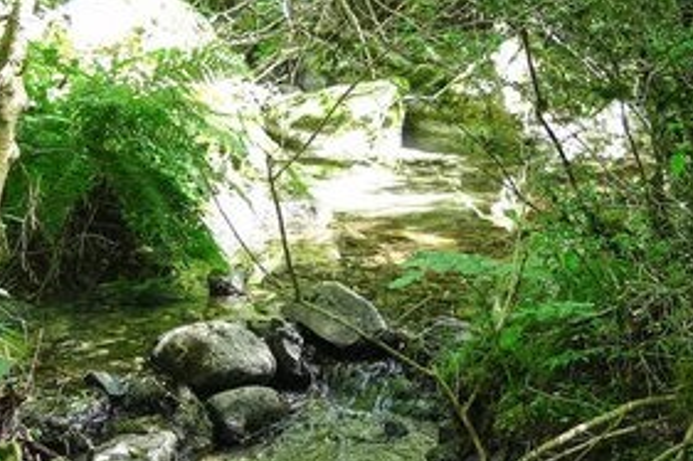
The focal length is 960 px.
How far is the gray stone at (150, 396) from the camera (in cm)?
598.0
